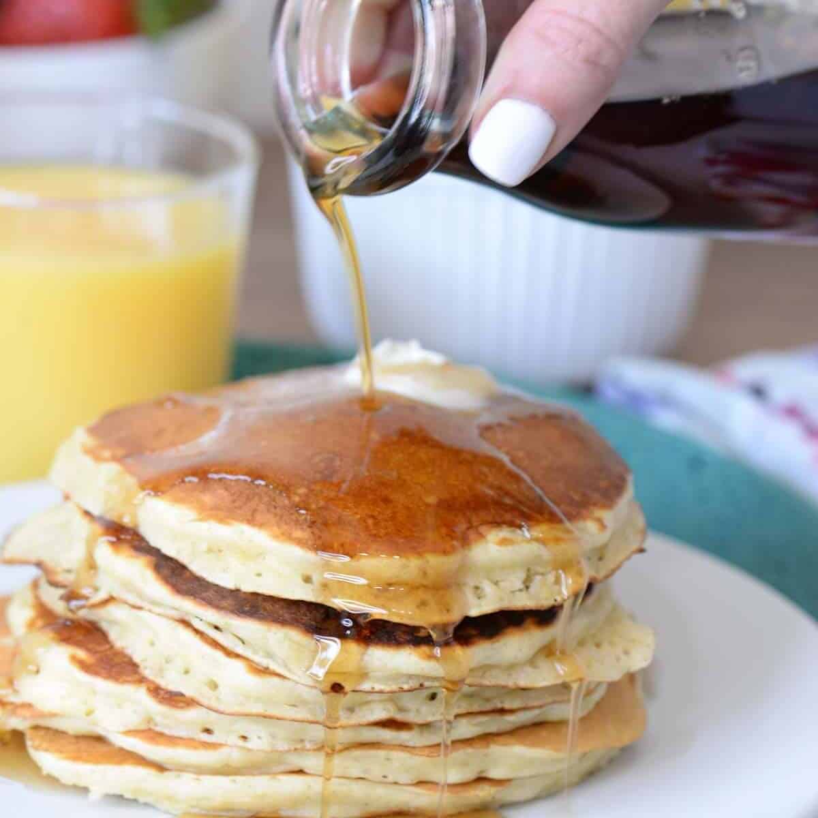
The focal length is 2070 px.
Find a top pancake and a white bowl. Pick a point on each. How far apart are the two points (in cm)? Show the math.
Top pancake: pixel (350, 482), depth ≈ 34.7 cm
White bowl: pixel (500, 279), depth ≈ 58.0 cm
Gap in the image plane ≈ 6.0 cm
Depth gap = 58.0 - 34.7 = 23.3 cm
Straight-line distance = √(gap in the image plane² + depth gap²) = √(6.0² + 23.3²) = 24.1 cm
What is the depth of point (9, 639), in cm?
37.2
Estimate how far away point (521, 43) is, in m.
0.32
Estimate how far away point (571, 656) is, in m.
0.35
